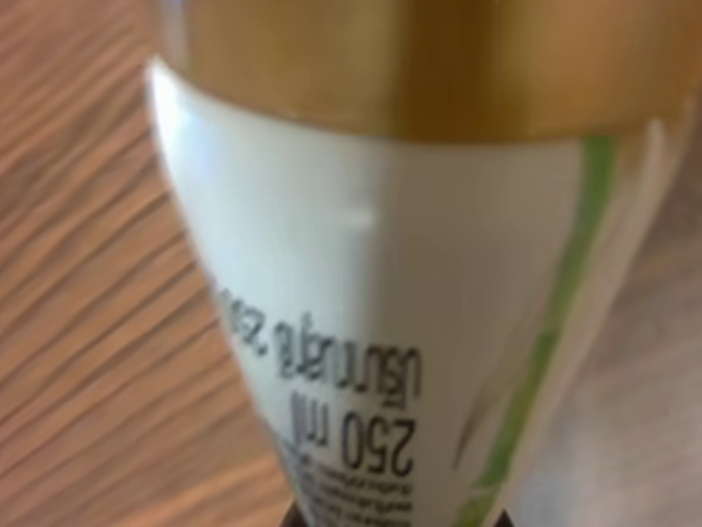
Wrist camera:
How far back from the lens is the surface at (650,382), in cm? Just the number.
18.9
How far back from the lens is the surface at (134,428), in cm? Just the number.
23.6
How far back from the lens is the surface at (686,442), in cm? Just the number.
19.3
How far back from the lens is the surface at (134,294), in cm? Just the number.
21.8
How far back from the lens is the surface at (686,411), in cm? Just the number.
18.9
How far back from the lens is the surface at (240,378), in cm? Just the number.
21.9
